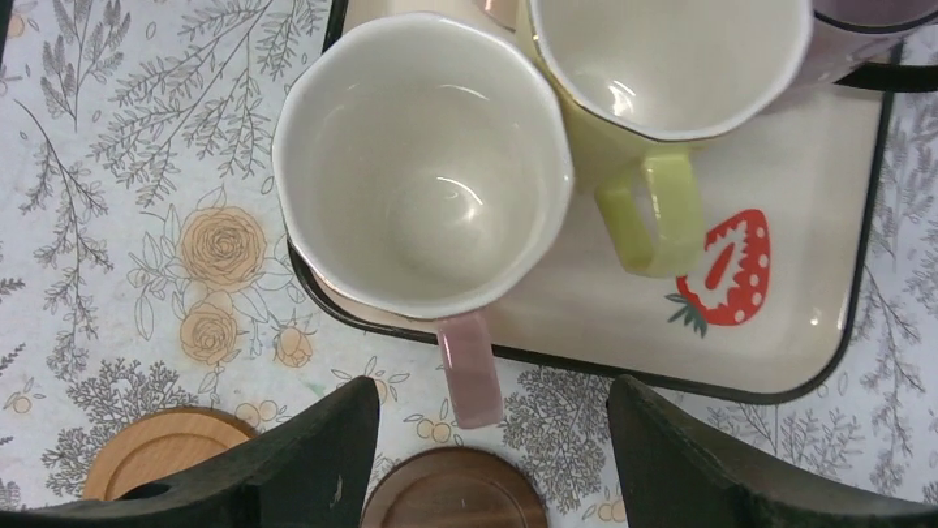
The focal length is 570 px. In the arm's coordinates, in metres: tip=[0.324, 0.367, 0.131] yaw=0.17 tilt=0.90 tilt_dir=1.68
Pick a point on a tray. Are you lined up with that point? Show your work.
Tray: at (730, 333)
Spot straight below the gripper: (488, 381)
Gap right in the picture: about 0.124 m
Gap up in the picture: about 0.014 m
Picture right, in the arm's axes = (cos(yaw), sin(yaw)) = (cos(0.17), sin(0.17)) = (0.986, 0.169)
Picture up, in the arm's axes = (-sin(yaw), cos(yaw)) = (-0.169, 0.986)
Move = gap right * picture right + gap up * picture up = 0.124 * (0.986, 0.169) + 0.014 * (-0.169, 0.986) = (0.120, 0.035) m
Target = tip + move = (0.324, 0.367) + (0.120, 0.035) = (0.444, 0.402) m
Length of the move = sqrt(0.120^2 + 0.035^2) = 0.125 m
Lined up (within 0.02 m)? 0.125 >= 0.02, so no
